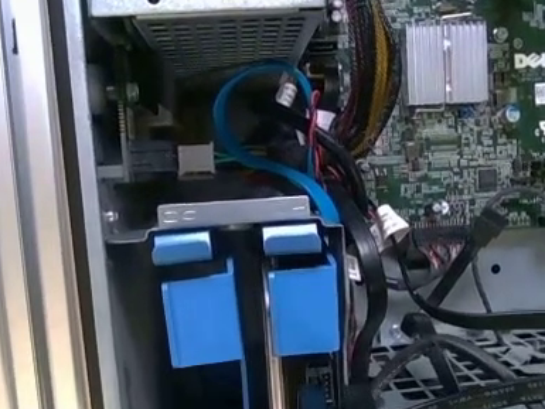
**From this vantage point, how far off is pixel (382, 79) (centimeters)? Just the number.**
22.7

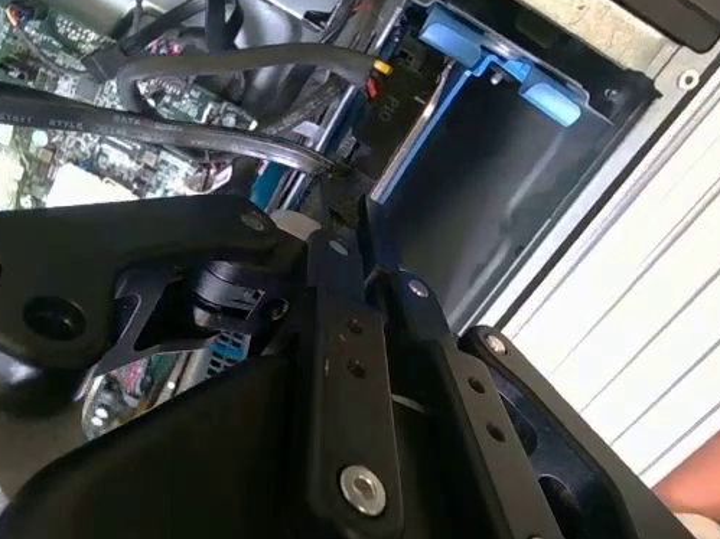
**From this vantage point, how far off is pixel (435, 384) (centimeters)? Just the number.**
9.3

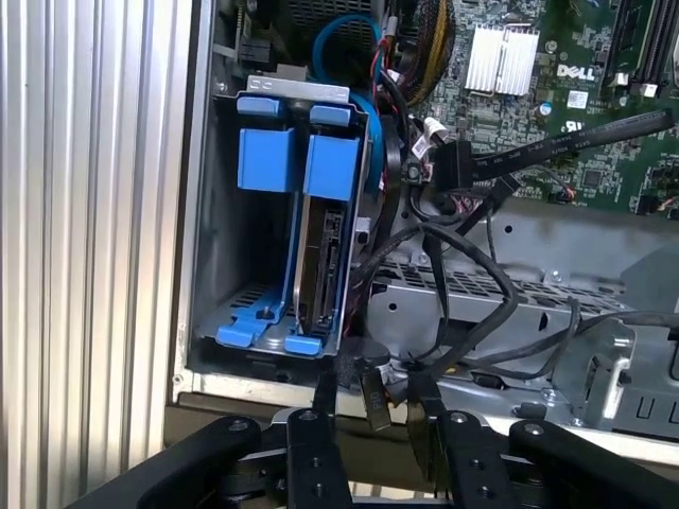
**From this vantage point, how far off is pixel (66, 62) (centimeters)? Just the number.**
33.1

